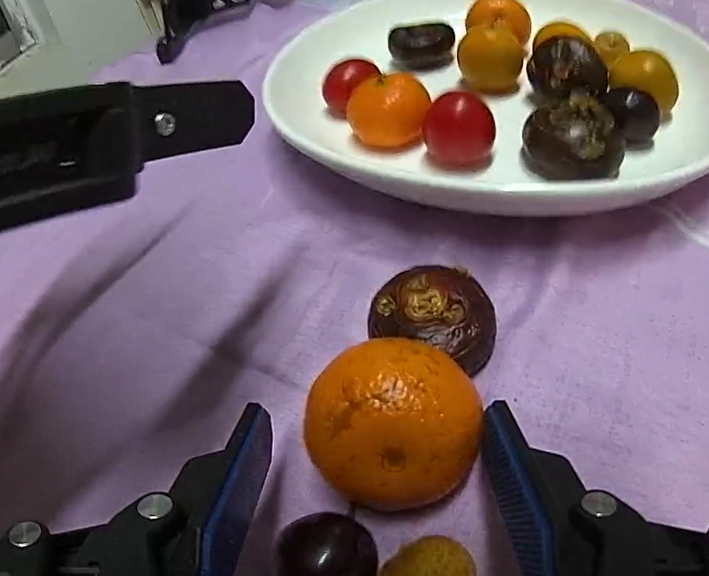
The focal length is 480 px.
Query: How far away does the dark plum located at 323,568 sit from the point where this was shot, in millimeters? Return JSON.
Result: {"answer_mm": 96}
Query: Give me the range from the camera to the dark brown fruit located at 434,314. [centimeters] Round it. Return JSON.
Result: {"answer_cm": 14}
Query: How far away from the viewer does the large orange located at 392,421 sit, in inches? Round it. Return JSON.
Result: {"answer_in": 4}
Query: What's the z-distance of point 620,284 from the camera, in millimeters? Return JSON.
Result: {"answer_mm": 152}
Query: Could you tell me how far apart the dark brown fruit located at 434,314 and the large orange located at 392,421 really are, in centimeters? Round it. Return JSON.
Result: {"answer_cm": 4}
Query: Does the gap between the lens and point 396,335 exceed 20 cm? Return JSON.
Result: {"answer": false}
